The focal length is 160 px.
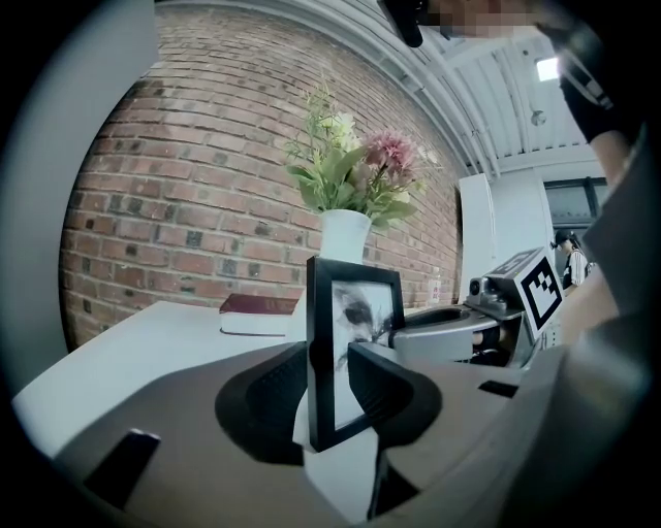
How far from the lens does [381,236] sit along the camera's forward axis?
0.657 m

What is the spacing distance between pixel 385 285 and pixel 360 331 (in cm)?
5.8

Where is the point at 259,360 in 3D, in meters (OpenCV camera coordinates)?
(-0.039, 0.055, 0.073)

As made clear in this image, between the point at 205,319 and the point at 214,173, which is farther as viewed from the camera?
the point at 214,173

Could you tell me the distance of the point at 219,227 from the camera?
1.162 feet

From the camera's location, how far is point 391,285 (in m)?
0.164

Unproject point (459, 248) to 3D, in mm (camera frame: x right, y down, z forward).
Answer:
(1234, -125, 1241)

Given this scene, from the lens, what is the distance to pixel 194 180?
310 mm

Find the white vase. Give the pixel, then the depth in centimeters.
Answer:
(344, 236), 15.6 centimeters

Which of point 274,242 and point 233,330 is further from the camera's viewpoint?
point 274,242

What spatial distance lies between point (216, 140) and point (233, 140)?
5.3cm

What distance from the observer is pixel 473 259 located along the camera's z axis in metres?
1.040

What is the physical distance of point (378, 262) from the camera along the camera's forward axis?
64.7 cm

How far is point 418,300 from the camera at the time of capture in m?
0.838

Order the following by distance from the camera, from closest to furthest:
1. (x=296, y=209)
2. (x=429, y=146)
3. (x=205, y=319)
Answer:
(x=205, y=319) → (x=296, y=209) → (x=429, y=146)

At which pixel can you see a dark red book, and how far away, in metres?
[260,308], 0.293 metres

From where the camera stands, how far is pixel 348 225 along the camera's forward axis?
15.5 centimetres

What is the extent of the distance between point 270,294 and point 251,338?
0.188 meters

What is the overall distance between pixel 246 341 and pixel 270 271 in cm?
22.4
